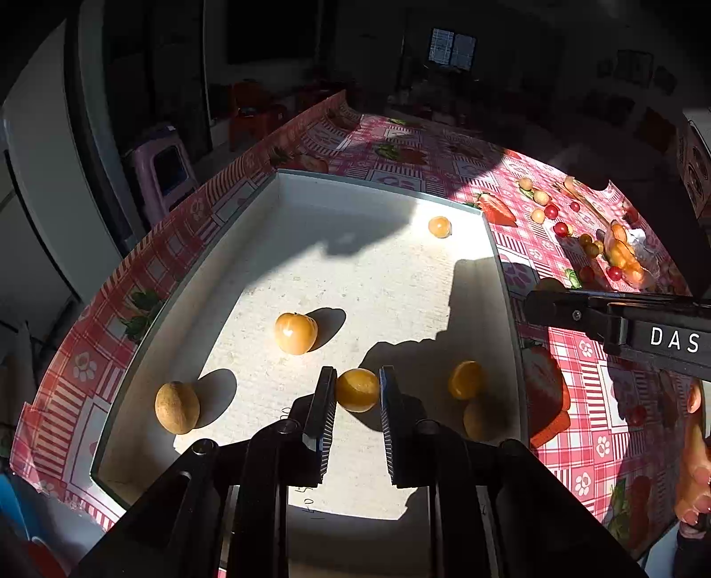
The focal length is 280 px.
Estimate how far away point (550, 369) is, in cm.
17.5
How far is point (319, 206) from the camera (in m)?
0.264
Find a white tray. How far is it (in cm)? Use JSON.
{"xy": [285, 187], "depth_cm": 25.5}
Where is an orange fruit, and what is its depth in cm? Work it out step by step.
Pixel: (358, 389)
Edges: (357, 368), (357, 413)
Span in pixels = 413 - 368 = 45 px
Real span ≈ 1.9 cm
Distance = focal length × real span / span in pixels = 280 × 1.9 / 45 = 11.8 cm
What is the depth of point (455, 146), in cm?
47.3
